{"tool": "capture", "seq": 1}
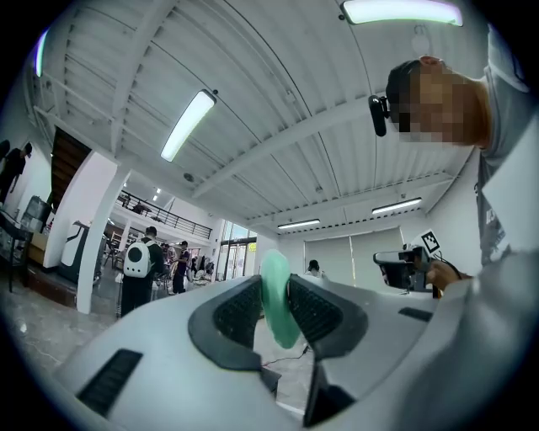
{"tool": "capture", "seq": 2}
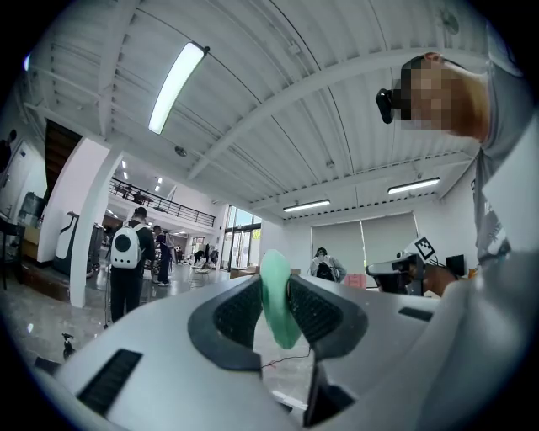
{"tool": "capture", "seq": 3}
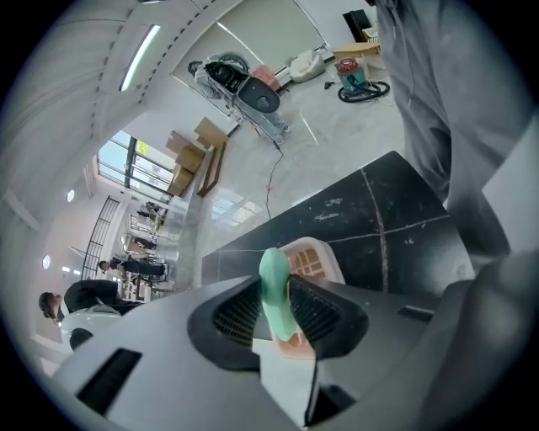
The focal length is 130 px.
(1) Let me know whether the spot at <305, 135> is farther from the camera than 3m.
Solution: Nope.
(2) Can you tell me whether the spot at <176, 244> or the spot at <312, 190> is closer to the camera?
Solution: Of the spot at <176, 244> and the spot at <312, 190>, the shallower in depth is the spot at <312, 190>.
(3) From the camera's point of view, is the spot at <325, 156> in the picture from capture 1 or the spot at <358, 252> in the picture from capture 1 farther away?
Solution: Between the spot at <358, 252> in the picture from capture 1 and the spot at <325, 156> in the picture from capture 1, the object deeper in the scene is the spot at <358, 252> in the picture from capture 1.
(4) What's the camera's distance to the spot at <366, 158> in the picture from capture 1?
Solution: Looking through the camera, the spot at <366, 158> in the picture from capture 1 is about 1.62m away.
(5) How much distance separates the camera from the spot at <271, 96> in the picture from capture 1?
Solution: The z-distance from the camera to the spot at <271, 96> in the picture from capture 1 is 1.04m.
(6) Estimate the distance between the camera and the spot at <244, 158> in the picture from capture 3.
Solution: From the look of it, the spot at <244, 158> in the picture from capture 3 is 2.21m from the camera.
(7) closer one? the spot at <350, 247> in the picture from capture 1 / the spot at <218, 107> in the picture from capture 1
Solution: Between the spot at <218, 107> in the picture from capture 1 and the spot at <350, 247> in the picture from capture 1, the nearer to the camera turns out to be the spot at <218, 107> in the picture from capture 1.
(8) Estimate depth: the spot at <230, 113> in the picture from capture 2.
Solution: The spot at <230, 113> in the picture from capture 2 appears at a camera distance of 1.29m.
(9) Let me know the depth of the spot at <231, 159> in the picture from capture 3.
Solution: The depth of the spot at <231, 159> in the picture from capture 3 is 2.58m.
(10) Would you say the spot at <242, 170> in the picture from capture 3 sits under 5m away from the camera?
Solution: Yep.
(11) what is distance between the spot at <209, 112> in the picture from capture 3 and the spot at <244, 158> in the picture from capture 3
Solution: The spot at <244, 158> in the picture from capture 3 lies at a distance from the spot at <209, 112> in the picture from capture 3 of about 2.32m.
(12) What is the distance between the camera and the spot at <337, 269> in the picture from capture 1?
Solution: The spot at <337, 269> in the picture from capture 1 has a depth from the camera of 3.93m.
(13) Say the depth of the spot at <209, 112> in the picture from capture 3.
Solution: The range from the camera to the spot at <209, 112> in the picture from capture 3 is 2.82m.
